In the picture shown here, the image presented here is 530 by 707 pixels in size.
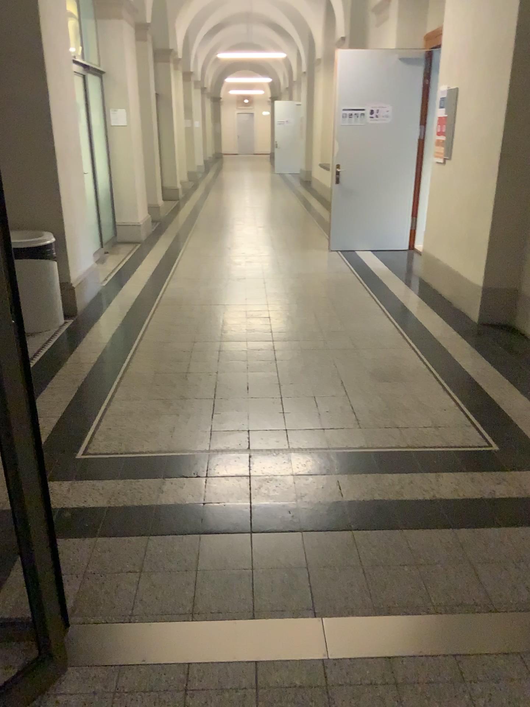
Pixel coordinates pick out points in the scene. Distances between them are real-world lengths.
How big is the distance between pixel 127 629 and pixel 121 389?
1887 mm

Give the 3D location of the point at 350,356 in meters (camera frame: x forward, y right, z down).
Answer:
(4.08, 0.61, 0.07)

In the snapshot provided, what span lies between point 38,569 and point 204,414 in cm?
173

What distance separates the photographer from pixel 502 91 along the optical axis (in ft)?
14.1

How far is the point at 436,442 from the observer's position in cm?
297

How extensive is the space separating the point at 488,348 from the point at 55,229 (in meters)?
3.49

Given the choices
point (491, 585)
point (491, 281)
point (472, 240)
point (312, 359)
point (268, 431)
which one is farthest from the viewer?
point (472, 240)

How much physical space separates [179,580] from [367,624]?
0.66m

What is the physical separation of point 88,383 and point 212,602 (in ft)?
6.62

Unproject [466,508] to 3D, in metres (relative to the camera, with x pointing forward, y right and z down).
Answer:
(2.45, 0.85, 0.68)

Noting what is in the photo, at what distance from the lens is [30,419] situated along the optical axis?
4.70 ft

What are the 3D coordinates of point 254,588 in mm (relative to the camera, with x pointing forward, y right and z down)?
(2023, -34, 838)

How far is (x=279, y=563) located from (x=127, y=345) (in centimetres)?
254

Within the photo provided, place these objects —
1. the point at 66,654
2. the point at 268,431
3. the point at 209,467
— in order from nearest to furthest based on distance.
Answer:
1. the point at 66,654
2. the point at 209,467
3. the point at 268,431

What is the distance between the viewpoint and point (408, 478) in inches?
105

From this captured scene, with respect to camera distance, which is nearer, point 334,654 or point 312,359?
point 334,654

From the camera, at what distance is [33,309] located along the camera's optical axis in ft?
5.22

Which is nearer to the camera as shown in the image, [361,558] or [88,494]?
[361,558]

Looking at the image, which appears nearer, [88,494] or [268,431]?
[88,494]

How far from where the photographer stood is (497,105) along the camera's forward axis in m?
4.38

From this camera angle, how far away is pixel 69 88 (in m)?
4.72

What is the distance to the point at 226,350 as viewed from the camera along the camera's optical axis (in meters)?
4.20

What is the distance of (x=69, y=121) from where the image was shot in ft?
15.6
